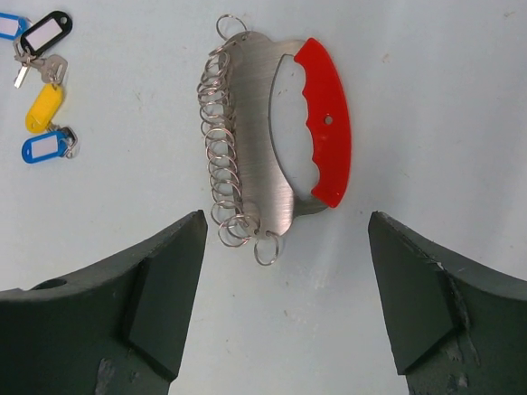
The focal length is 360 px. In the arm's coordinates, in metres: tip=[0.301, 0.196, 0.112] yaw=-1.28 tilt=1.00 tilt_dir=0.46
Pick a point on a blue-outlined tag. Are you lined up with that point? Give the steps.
Blue-outlined tag: pixel (11, 26)
Spot straight below the gripper: (325, 217)
Offset right in the image ≈ -0.275 m
Offset up in the image ≈ 0.168 m
Image right, in the arm's axes = (cos(yaw), sin(yaw)) = (cos(-1.28), sin(-1.28)) = (0.287, -0.958)
Image up, in the arm's axes = (-sin(yaw), cos(yaw)) = (0.958, 0.287)
Move = offset right × image right + offset up × image up = -0.275 × (0.287, -0.958) + 0.168 × (0.958, 0.287) = (0.082, 0.312) m
Goal = tip + move = (0.301, 0.196) + (0.082, 0.312) = (0.383, 0.508) m
Length of the move = √(0.082² + 0.312²) = 0.323 m
Lined up (within 0.02 m)? 0.323 ≥ 0.02, so no
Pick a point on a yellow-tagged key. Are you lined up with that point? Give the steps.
Yellow-tagged key: pixel (47, 103)
Spot straight below the gripper: (325, 217)
Offset right in the image ≈ -0.233 m
Offset up in the image ≈ 0.096 m
Image right, in the arm's axes = (cos(yaw), sin(yaw)) = (cos(-1.28), sin(-1.28)) = (0.287, -0.958)
Image up, in the arm's axes = (-sin(yaw), cos(yaw)) = (0.958, 0.287)
Move = offset right × image right + offset up × image up = -0.233 × (0.287, -0.958) + 0.096 × (0.958, 0.287) = (0.025, 0.251) m
Goal = tip + move = (0.301, 0.196) + (0.025, 0.251) = (0.326, 0.447) m
Length of the move = √(0.025² + 0.251²) = 0.252 m
Lined up (within 0.02 m)? 0.252 ≥ 0.02, so no
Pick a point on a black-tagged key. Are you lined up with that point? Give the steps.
Black-tagged key: pixel (55, 26)
Spot straight below the gripper: (325, 217)
Offset right in the image ≈ -0.225 m
Offset up in the image ≈ 0.160 m
Image right, in the arm's axes = (cos(yaw), sin(yaw)) = (cos(-1.28), sin(-1.28)) = (0.287, -0.958)
Image up, in the arm's axes = (-sin(yaw), cos(yaw)) = (0.958, 0.287)
Move = offset right × image right + offset up × image up = -0.225 × (0.287, -0.958) + 0.160 × (0.958, 0.287) = (0.089, 0.261) m
Goal = tip + move = (0.301, 0.196) + (0.089, 0.261) = (0.390, 0.457) m
Length of the move = √(0.089² + 0.261²) = 0.276 m
Lined up (within 0.02 m)? 0.276 ≥ 0.02, so no
